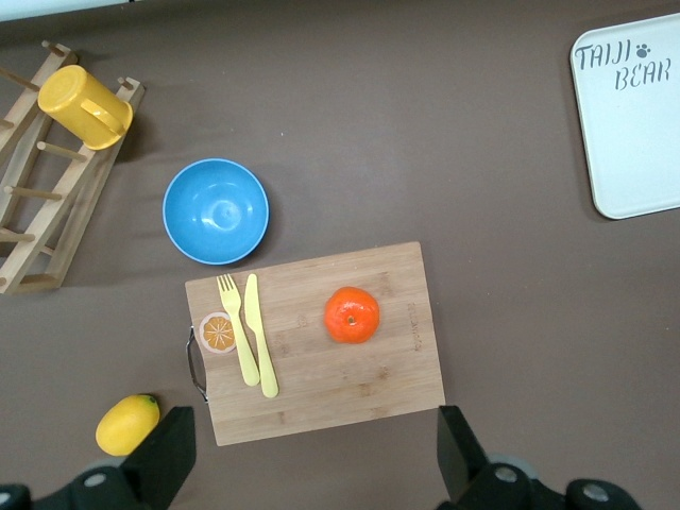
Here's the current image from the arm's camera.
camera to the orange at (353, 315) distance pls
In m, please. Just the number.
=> 0.512
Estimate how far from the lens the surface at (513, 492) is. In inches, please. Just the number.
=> 3.8
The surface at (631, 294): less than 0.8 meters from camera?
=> yes
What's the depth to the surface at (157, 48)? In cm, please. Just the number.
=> 56.2
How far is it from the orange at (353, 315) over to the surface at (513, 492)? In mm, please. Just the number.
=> 416
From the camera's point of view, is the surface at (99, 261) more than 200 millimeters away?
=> yes
